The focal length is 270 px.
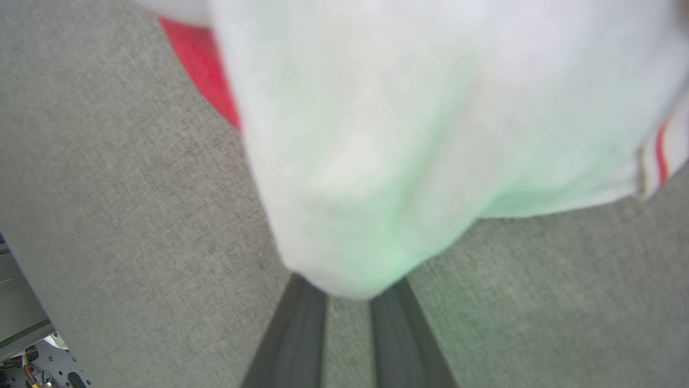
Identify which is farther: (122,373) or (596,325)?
(122,373)

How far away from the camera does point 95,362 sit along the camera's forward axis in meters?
0.121

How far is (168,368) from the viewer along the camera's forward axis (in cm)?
11.4

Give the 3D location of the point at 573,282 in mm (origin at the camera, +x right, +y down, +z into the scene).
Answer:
(84, 33, 92)

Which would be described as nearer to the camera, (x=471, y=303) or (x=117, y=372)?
(x=471, y=303)

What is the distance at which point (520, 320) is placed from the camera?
0.094 metres

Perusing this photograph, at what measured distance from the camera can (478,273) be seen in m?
0.093

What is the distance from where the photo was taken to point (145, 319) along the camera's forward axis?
0.111m

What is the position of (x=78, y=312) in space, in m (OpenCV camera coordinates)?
(-0.125, 0.057, 0.118)

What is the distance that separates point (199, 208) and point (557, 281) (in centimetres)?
13.5

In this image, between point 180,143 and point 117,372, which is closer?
point 180,143

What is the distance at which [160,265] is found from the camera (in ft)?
0.348

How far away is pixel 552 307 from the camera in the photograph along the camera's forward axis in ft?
0.305

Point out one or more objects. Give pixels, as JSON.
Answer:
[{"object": "garment", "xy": [376, 135]}]

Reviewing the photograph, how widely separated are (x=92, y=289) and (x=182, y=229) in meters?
0.060

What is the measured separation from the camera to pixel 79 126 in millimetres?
102

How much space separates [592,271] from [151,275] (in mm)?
171

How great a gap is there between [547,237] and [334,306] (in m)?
0.080
